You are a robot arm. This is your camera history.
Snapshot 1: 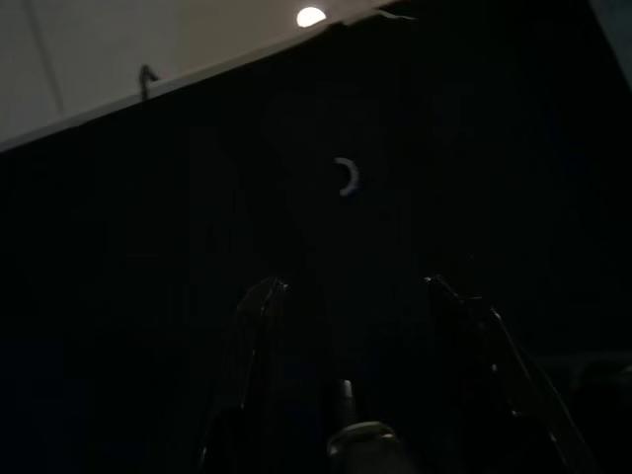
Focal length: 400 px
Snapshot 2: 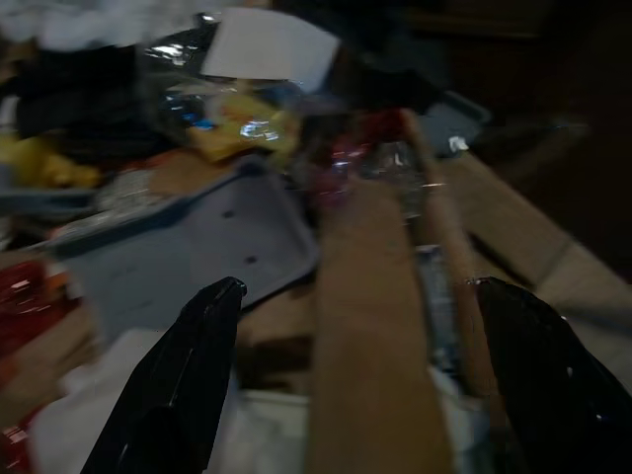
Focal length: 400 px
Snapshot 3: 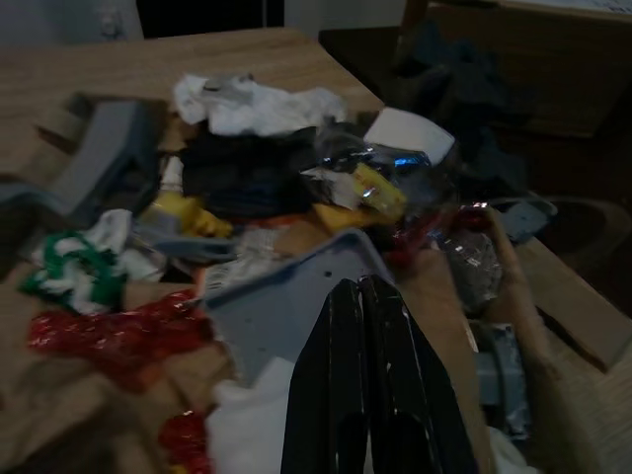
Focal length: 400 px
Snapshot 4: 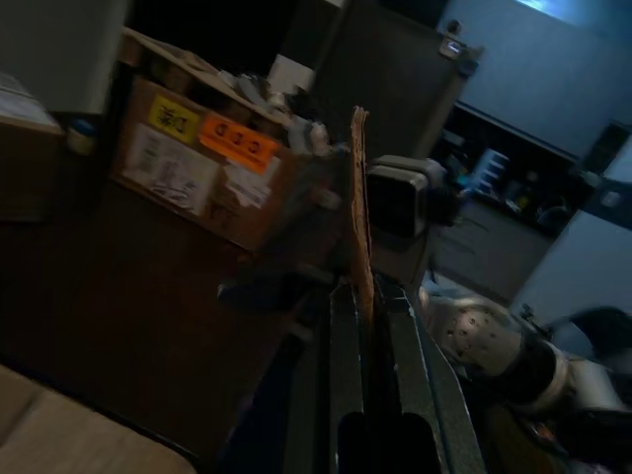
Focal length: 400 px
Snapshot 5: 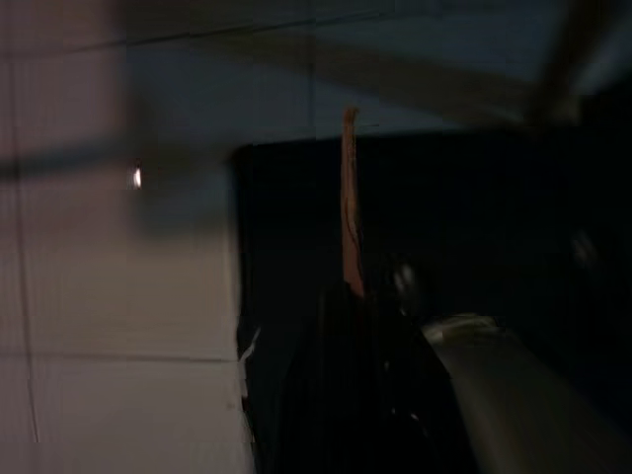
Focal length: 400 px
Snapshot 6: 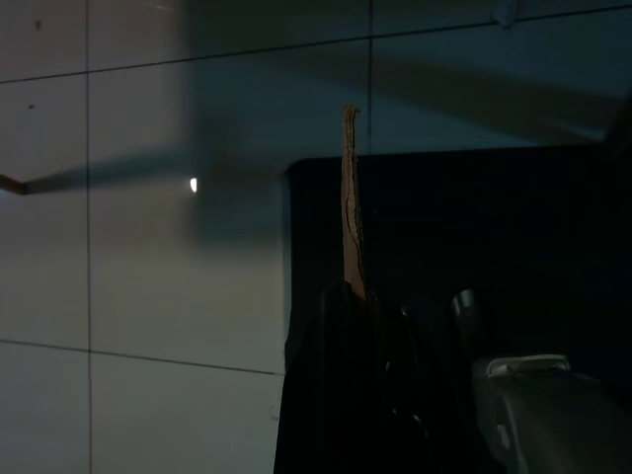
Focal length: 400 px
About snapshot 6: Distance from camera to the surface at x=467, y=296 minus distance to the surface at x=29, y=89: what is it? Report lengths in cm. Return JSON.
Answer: {"result_cm": -24.4}
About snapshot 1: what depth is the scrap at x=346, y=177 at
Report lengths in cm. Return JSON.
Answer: {"result_cm": 65.5}
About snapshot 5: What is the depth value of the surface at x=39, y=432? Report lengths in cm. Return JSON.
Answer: {"result_cm": 78.0}
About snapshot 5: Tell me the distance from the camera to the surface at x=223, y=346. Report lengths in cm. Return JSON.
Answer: {"result_cm": 70.7}
